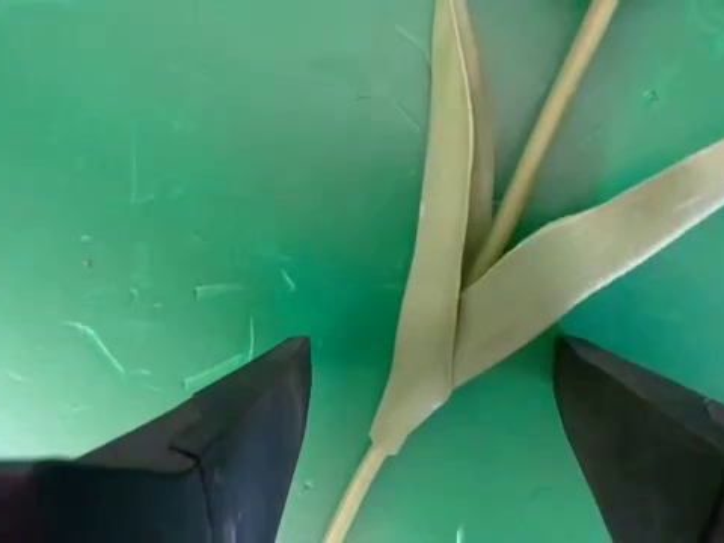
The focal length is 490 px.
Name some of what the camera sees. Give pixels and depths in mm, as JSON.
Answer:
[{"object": "stem", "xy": [546, 122], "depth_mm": 98}]

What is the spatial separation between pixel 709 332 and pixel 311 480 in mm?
98

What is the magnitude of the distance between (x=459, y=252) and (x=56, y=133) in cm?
9.5

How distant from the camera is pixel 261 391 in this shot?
0.074m

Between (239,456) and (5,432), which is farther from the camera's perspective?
(5,432)

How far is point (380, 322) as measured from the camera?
0.364 ft

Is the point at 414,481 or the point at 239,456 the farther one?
the point at 414,481

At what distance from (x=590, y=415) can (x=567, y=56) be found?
72mm

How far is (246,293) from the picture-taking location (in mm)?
115

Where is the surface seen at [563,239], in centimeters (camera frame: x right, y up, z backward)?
(4.1, 0.7, -9.7)

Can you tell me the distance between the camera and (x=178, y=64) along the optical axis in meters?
0.108

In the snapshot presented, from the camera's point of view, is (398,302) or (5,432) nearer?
(398,302)

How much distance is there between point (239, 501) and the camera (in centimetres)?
6.7

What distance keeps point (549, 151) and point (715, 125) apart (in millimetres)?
34

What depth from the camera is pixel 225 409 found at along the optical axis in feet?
0.225

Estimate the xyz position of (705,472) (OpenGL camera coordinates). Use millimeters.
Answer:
(46, -27, -62)

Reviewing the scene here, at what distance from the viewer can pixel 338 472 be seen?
0.119 metres

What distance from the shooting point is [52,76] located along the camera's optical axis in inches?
4.44
